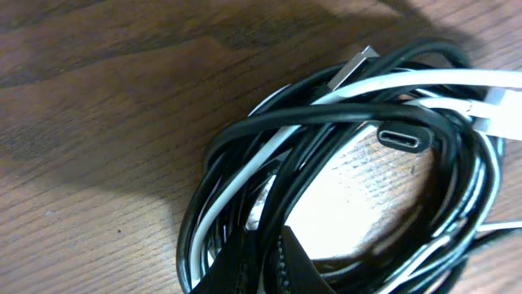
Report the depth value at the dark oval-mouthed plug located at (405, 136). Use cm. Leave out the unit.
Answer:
7.6
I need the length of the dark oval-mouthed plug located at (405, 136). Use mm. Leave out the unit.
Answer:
15
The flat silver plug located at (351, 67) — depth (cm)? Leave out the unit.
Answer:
8.1
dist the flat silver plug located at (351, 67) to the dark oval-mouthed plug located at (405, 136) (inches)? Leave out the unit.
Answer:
1.0
